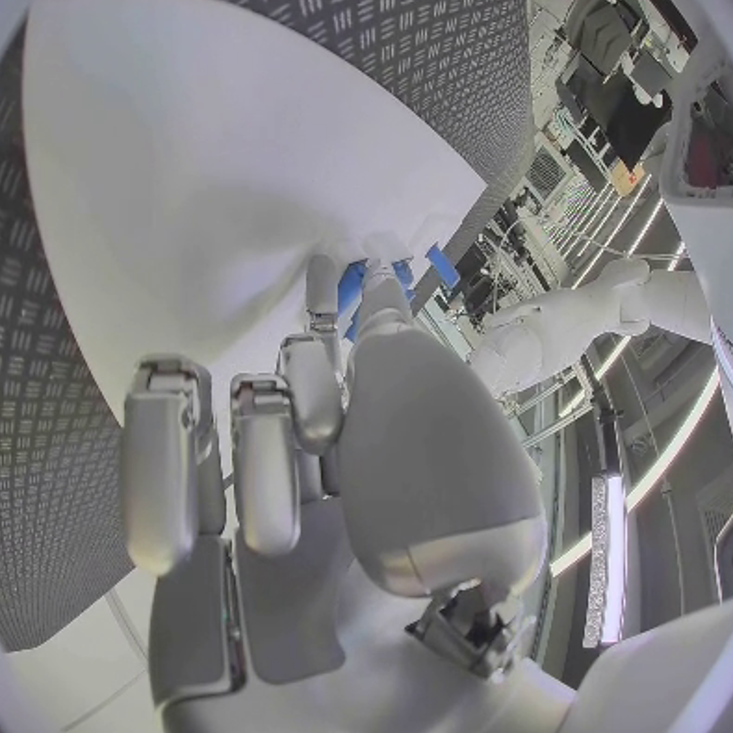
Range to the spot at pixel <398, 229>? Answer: Roughly 18.2 centimetres
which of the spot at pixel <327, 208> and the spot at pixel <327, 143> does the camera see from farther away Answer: The spot at pixel <327, 208>
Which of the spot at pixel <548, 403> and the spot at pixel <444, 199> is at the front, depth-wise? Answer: The spot at pixel <444, 199>
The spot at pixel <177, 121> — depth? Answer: Roughly 3.9 centimetres
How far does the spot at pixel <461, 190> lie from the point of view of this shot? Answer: Roughly 22.9 centimetres
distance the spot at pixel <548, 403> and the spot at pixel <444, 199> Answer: Roughly 298.5 centimetres
